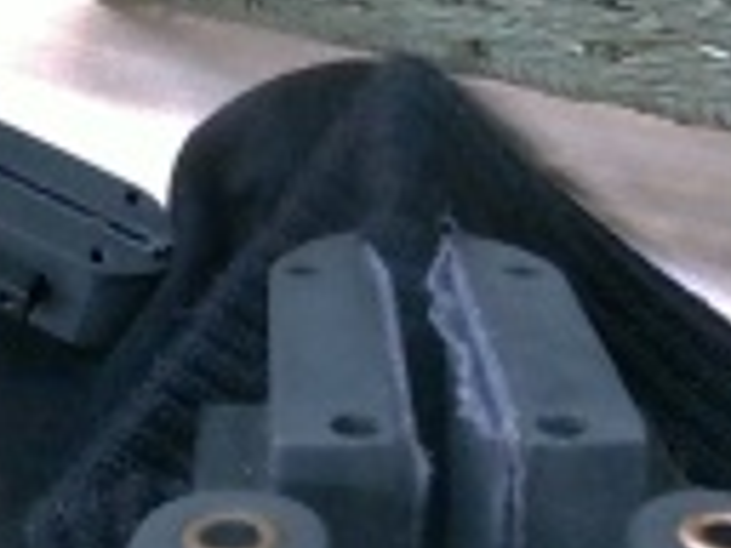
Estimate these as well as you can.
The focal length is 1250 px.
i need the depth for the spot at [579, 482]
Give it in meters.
0.079 meters.
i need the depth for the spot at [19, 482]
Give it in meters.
0.208 meters.
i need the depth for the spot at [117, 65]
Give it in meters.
0.263 meters.
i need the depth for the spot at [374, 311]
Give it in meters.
0.096 meters.
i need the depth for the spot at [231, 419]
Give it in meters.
0.094 meters.
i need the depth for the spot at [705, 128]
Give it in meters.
0.188 meters.
